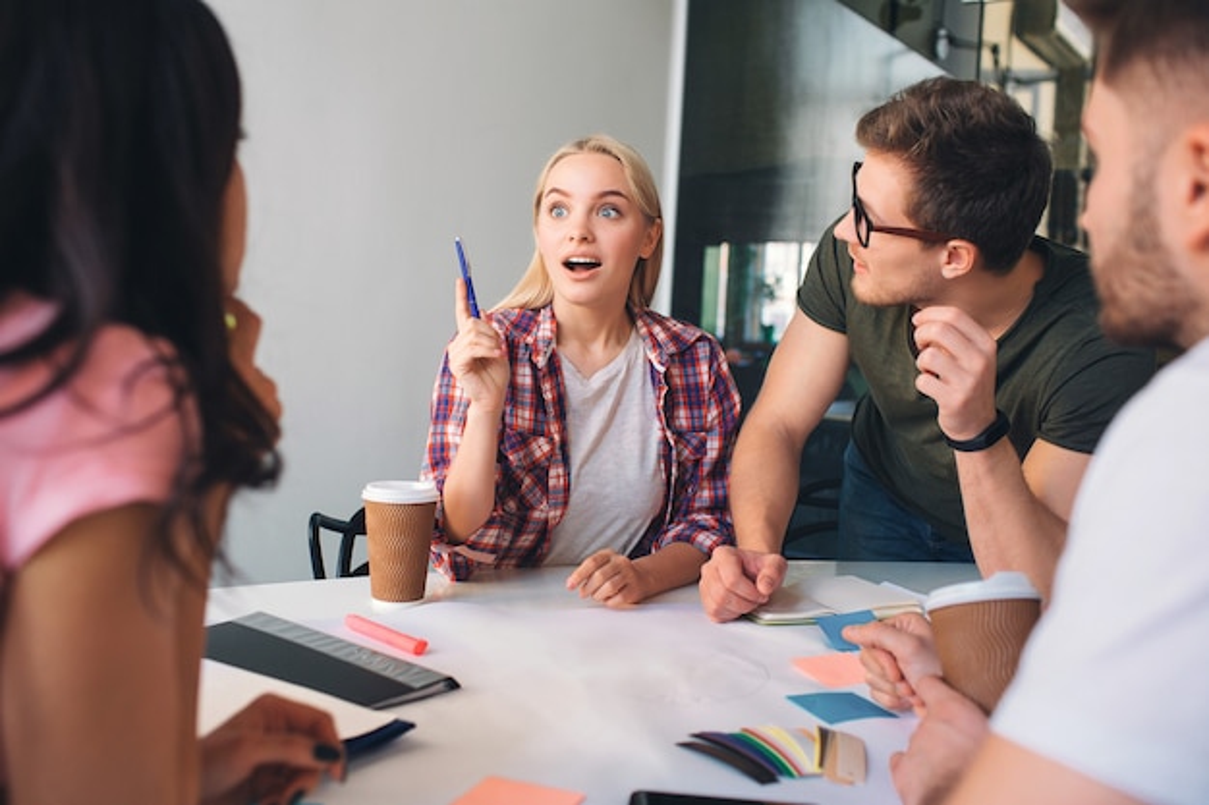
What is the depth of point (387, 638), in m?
1.34
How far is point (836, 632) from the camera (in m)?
1.47
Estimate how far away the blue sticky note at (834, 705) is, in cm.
121.1
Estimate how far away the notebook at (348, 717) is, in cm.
109.0
